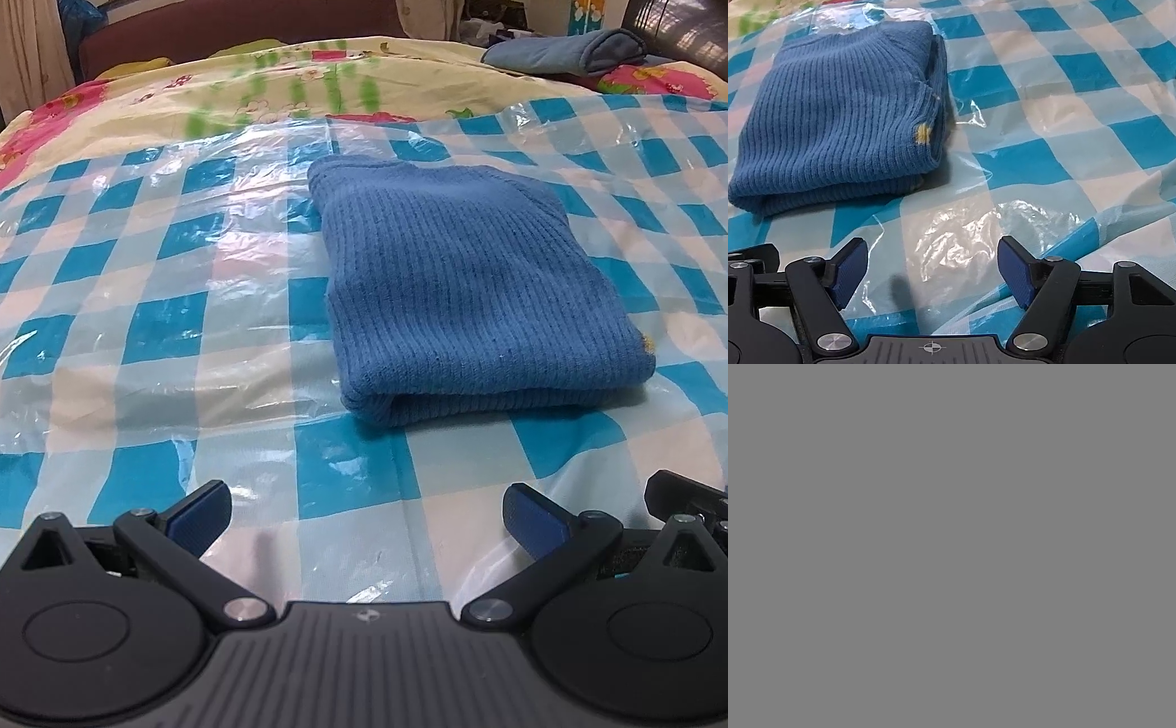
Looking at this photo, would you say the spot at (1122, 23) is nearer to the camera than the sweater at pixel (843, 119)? No.
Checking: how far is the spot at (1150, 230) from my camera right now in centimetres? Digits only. 14.7
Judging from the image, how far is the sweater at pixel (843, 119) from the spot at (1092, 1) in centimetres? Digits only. 36.2
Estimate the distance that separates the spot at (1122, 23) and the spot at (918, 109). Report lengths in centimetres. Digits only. 30.1
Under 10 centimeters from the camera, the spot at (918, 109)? No.
